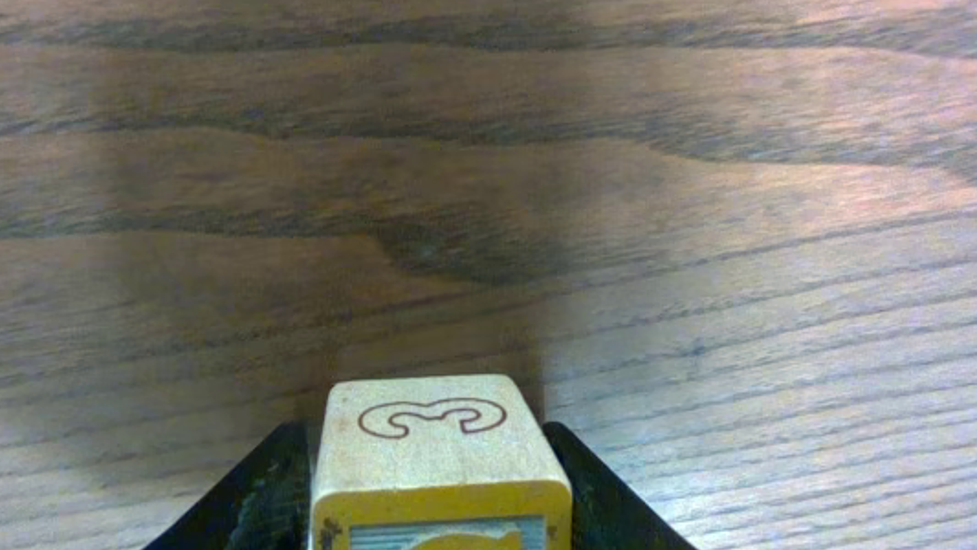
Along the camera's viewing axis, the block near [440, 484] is 7.0 cm out.
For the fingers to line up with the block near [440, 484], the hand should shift 0.4 cm right.
